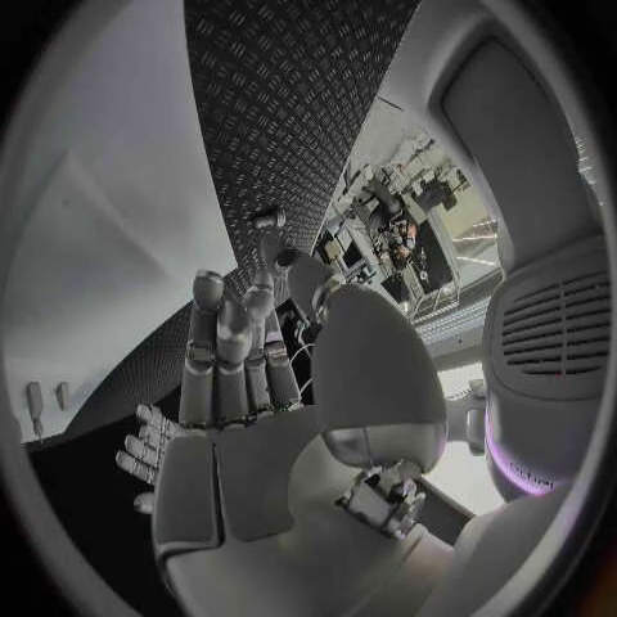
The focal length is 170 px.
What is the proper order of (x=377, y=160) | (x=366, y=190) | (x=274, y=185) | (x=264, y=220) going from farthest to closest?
(x=366, y=190) → (x=377, y=160) → (x=264, y=220) → (x=274, y=185)

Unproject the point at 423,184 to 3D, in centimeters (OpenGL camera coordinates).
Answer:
(171.9, 142.4, -189.2)

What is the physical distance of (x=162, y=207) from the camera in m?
0.065

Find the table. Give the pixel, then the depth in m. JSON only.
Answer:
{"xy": [271, 160], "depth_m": 0.101}

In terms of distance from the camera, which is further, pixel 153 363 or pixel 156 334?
pixel 153 363

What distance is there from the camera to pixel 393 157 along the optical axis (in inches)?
72.42

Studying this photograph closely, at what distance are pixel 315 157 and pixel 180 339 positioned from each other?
10.77 inches

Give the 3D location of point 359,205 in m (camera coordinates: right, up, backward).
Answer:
(0.791, 1.182, -2.239)

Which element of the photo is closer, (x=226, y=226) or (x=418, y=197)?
(x=226, y=226)

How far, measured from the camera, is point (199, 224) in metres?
0.096

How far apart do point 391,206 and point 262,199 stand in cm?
232.5

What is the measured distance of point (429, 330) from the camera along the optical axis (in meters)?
2.338

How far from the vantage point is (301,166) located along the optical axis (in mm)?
124

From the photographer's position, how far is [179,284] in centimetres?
12.5

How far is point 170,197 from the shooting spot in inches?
2.58

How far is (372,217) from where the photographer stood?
7.295 ft

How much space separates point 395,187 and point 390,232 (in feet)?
1.742

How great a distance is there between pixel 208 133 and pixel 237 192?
46mm
